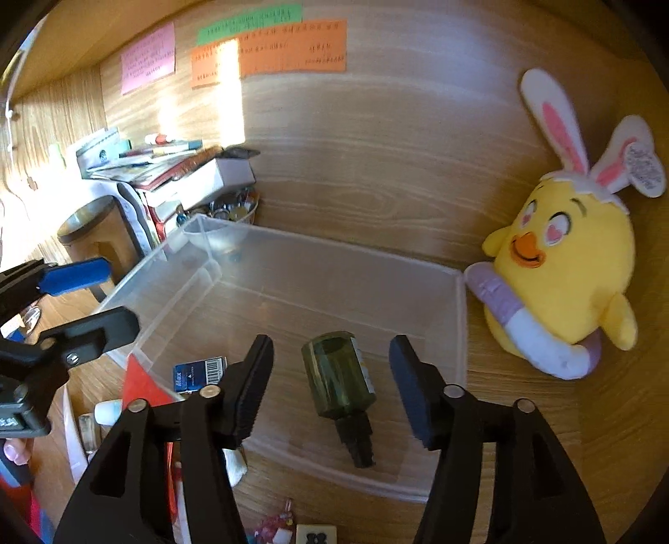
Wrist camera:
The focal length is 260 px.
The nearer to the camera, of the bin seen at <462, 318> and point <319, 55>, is the bin seen at <462, 318>.
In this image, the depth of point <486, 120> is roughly 19.2 centimetres.
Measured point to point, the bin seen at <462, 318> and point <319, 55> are 27.9 centimetres apart.
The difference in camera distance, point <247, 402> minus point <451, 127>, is -13.6 centimetres.
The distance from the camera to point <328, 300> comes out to 25.1 centimetres.
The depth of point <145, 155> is 23.7 centimetres.
